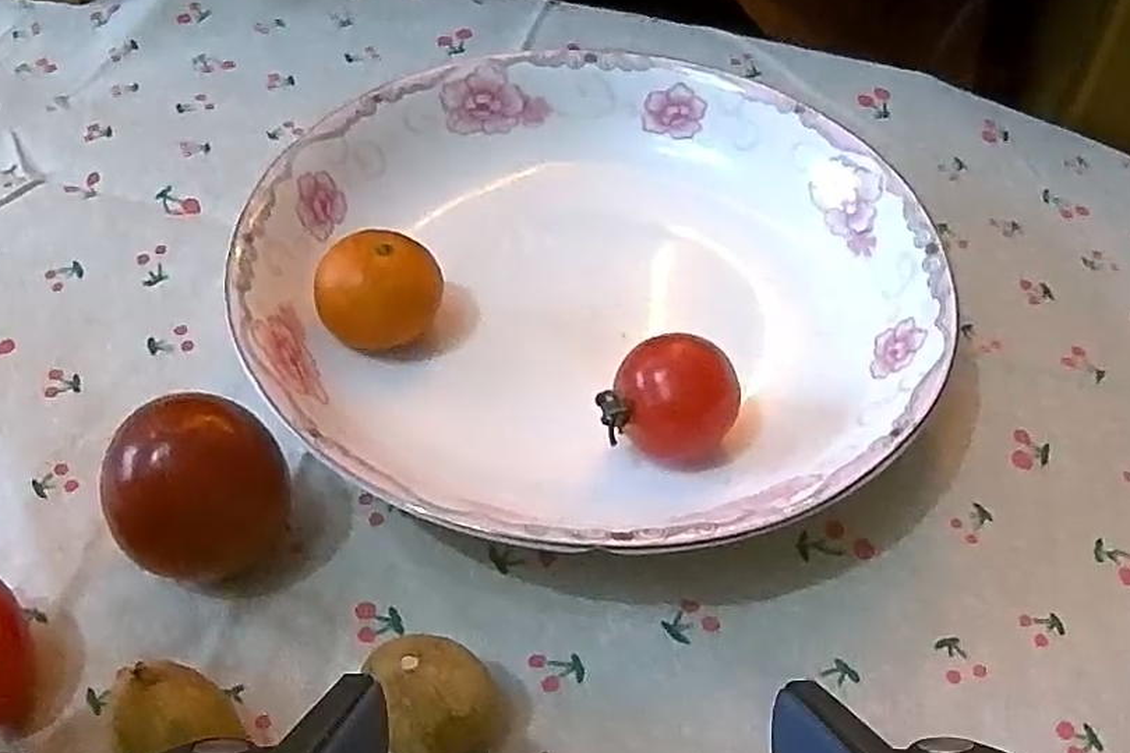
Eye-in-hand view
Toward the large dark red tomato near (197, 490), the small orange near (374, 282) must move in the image in this vertical direction: down.
From the white flowered plate near (592, 200), the spot where the small orange near (374, 282) is lies, in the camera's frame, 5.2 cm left, 3.3 cm down and 5.5 cm back.
Carrying the large dark red tomato near (197, 490) to the white flowered plate near (592, 200) means a horizontal move to the right in the frame.
In distance from the camera, the white flowered plate near (592, 200) compared with the large dark red tomato near (197, 490) is farther.
